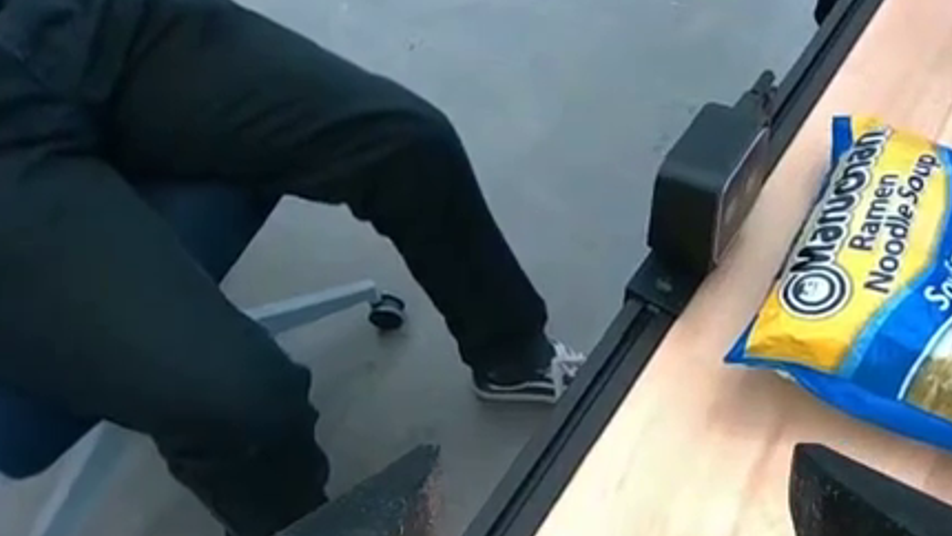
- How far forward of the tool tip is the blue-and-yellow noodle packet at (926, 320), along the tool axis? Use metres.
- 0.121 metres
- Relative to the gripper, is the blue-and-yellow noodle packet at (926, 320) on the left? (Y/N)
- N
